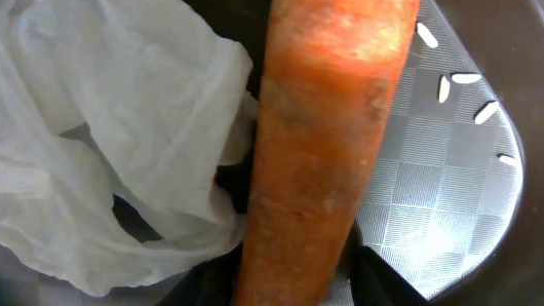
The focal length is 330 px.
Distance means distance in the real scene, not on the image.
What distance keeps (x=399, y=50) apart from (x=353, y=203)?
31 millimetres

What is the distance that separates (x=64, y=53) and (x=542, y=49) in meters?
0.102

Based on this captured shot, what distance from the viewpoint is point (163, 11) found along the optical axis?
0.067 meters

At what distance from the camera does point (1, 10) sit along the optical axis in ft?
0.215

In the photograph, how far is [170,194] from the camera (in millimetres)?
74

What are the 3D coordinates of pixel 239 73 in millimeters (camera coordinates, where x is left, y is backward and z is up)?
(7, -68, 16)

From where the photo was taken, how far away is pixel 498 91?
0.083 m

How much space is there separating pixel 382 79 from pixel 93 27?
2.23 inches

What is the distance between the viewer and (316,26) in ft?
0.187

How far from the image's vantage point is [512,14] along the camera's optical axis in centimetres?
6.9

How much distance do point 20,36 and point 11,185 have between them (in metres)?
0.031

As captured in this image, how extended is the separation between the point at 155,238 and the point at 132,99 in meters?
0.037

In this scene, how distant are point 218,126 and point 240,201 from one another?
2.7 cm

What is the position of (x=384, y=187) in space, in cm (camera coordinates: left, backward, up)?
(-3.1, -9.1, -1.0)

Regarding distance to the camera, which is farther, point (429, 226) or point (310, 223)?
point (429, 226)

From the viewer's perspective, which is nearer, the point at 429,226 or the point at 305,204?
the point at 305,204

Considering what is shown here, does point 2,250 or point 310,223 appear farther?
point 2,250

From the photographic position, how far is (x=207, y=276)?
0.075 meters

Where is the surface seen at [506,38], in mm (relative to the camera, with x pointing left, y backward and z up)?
(-55, -74, 27)

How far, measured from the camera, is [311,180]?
0.065 meters

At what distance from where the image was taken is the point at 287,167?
0.212 ft
